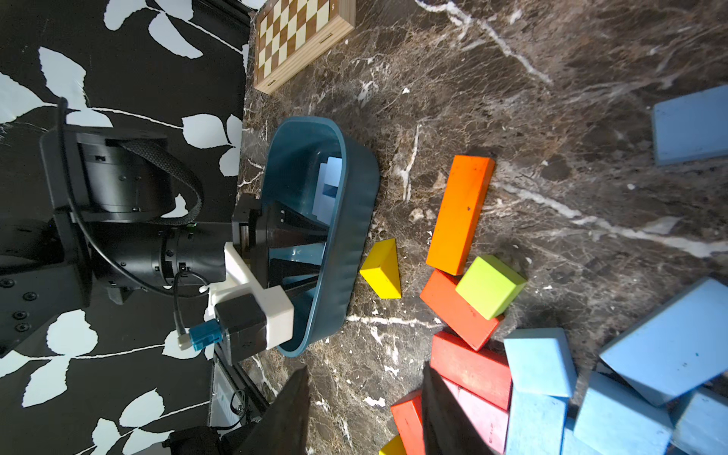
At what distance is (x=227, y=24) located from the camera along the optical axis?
58.7 centimetres

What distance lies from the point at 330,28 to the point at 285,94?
0.153 metres

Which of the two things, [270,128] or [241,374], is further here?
[241,374]

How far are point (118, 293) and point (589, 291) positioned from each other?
36.6 cm

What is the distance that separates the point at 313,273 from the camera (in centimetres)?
30.0

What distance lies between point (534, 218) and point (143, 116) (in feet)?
2.231

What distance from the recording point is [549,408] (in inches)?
6.31

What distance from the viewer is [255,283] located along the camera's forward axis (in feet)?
0.629

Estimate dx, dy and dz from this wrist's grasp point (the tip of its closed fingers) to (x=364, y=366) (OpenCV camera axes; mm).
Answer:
(4, 91, 196)

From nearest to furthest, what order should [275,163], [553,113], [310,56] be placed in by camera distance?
1. [553,113]
2. [275,163]
3. [310,56]

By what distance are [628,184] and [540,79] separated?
8.7cm

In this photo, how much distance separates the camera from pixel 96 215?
7.55 inches

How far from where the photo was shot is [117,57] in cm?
47.5

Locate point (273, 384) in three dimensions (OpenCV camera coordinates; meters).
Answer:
(-0.149, 0.240, 0.436)

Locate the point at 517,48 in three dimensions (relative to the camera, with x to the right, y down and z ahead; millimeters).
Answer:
(120, -132, 194)

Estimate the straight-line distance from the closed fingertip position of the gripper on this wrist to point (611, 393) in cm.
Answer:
14.2

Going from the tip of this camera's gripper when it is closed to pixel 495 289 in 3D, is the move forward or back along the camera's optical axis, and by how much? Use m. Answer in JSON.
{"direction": "forward", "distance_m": 0.076}

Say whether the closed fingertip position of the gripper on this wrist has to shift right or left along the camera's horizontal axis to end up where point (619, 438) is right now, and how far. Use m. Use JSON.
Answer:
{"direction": "right", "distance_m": 0.131}

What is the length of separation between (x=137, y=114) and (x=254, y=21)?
0.986 feet

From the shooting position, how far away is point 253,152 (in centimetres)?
53.3

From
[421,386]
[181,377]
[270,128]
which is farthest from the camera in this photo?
[181,377]

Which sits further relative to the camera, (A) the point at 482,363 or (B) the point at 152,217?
(B) the point at 152,217

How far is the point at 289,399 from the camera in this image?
76 mm

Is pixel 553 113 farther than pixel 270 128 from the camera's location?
No

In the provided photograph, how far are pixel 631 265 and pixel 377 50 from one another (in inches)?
11.64

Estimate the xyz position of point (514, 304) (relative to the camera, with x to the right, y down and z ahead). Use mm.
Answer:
(114, 49, 188)

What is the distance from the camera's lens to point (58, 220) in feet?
0.577
